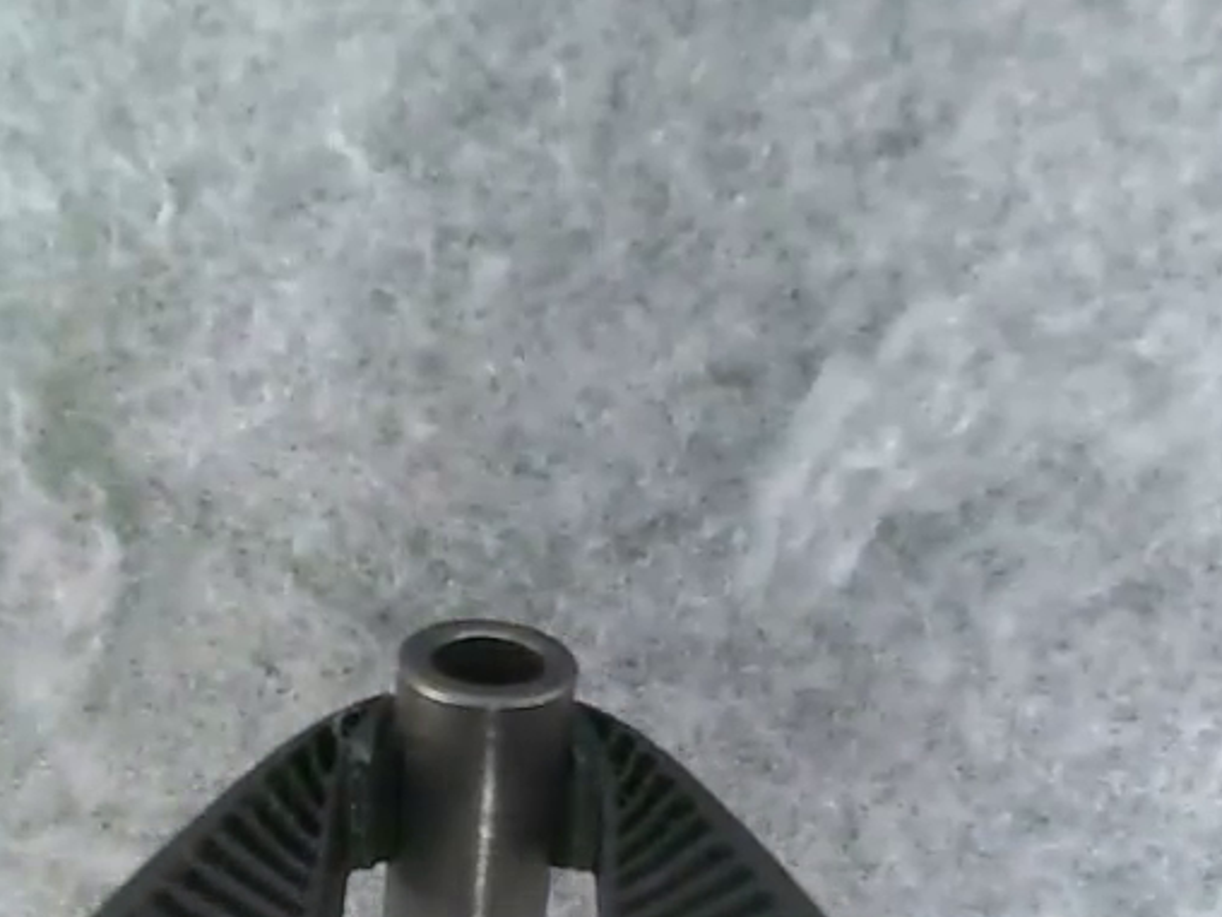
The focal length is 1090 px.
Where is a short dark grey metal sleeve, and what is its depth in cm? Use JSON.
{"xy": [477, 824], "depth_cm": 11.2}
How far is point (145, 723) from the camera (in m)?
0.139
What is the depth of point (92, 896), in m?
0.143
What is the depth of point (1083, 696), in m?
0.133
